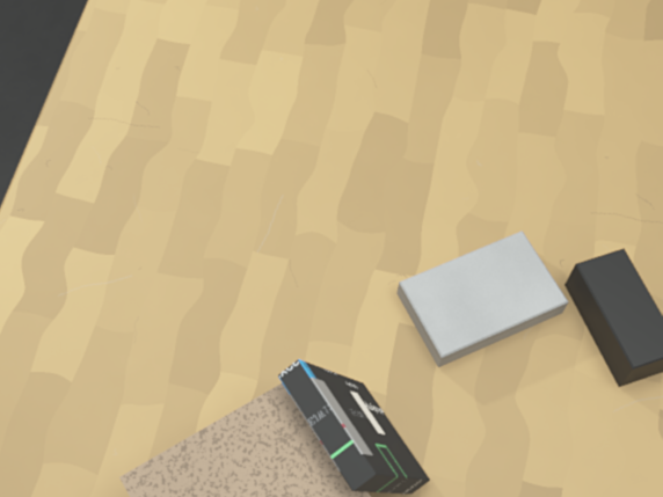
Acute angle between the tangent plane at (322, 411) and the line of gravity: 65°
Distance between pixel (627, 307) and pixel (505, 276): 6.1 centimeters
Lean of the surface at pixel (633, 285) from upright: 90°
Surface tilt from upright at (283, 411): 90°
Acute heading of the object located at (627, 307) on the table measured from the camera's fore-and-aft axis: 24°
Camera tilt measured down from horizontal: 61°
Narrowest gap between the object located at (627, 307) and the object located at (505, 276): 0.8 centimeters
